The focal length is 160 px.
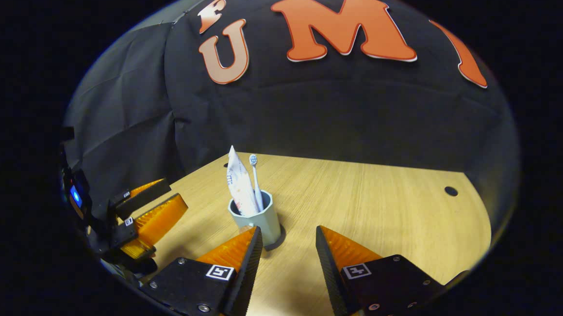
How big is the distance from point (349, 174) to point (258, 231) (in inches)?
13.80

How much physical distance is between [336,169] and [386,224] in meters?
0.26

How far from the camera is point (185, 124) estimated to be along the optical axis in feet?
1.95

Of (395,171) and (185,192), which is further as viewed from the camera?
(185,192)

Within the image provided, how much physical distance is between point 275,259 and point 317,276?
3.07 inches

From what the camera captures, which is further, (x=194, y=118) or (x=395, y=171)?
(x=194, y=118)

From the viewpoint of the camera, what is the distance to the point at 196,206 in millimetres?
377

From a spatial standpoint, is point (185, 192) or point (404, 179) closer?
point (404, 179)

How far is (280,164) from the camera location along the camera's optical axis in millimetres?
550

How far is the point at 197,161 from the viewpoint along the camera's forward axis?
2.253ft

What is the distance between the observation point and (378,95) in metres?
0.32

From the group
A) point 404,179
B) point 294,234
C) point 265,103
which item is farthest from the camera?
point 265,103

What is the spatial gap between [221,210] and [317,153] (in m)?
0.38

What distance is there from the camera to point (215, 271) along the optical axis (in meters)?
0.06

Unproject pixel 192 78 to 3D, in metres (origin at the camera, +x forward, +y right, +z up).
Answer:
(0.467, -0.355, 0.361)

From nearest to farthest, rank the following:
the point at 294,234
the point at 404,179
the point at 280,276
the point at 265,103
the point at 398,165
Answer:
1. the point at 280,276
2. the point at 294,234
3. the point at 404,179
4. the point at 398,165
5. the point at 265,103

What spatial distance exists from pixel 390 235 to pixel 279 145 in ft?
1.66

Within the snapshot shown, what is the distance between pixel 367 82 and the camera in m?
0.31

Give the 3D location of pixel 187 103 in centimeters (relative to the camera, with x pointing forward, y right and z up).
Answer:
(54.8, -41.0, 27.2)

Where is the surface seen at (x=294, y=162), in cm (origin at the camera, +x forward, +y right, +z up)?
(55.3, 4.6, -1.7)

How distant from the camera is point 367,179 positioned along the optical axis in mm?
366

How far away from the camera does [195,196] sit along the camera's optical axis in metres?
0.43

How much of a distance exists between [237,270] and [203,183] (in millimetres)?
501
